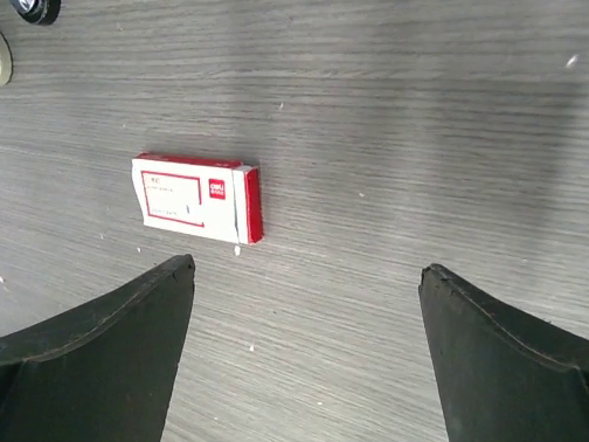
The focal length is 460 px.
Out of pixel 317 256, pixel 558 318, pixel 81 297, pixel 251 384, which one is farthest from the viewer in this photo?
pixel 81 297

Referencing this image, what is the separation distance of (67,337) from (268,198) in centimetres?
14.6

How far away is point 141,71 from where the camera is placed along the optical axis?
239 millimetres

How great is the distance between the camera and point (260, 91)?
20.6 centimetres

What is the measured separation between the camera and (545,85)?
5.80 inches

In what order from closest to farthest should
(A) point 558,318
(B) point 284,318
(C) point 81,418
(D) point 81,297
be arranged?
(C) point 81,418 < (A) point 558,318 < (B) point 284,318 < (D) point 81,297

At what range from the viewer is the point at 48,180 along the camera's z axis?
31.7cm

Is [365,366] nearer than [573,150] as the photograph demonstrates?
No

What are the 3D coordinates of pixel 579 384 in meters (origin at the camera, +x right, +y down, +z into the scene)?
(0.039, 0.022, 0.060)

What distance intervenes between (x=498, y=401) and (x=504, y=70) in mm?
113

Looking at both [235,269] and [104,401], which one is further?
[235,269]

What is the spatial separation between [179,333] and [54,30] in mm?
215

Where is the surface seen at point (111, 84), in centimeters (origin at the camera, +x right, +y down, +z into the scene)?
(-10.0, -7.5, 25.3)

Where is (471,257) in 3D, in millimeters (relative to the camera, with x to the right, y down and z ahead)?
(71, 15, 181)

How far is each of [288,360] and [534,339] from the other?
18.9cm

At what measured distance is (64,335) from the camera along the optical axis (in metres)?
0.085

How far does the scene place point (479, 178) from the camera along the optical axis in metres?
0.169

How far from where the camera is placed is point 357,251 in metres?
0.208

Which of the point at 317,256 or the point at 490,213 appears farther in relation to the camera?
the point at 317,256

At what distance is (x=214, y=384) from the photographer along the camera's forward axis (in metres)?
0.299

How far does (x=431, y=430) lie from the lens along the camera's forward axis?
221 millimetres

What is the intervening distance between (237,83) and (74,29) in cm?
11.3

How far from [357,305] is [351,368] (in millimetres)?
38
